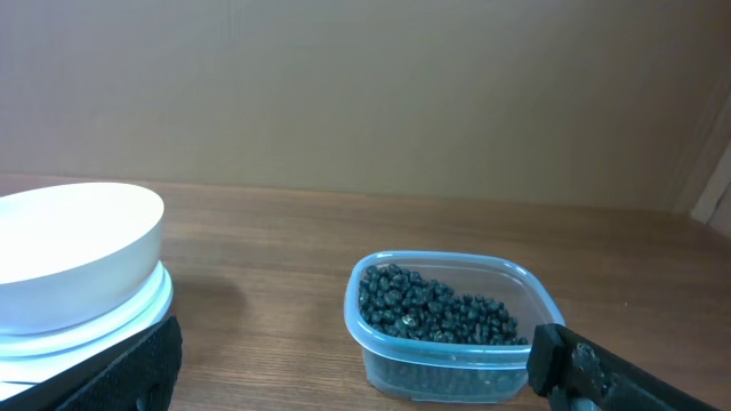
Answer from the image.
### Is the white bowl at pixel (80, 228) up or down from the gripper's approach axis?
Down.

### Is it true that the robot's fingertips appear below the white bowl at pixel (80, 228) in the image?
Yes.

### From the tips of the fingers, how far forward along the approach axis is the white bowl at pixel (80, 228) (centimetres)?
25.0 cm.

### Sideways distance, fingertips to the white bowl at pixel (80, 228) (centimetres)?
Left 28.3 cm.

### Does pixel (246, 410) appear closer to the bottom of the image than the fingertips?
Yes.

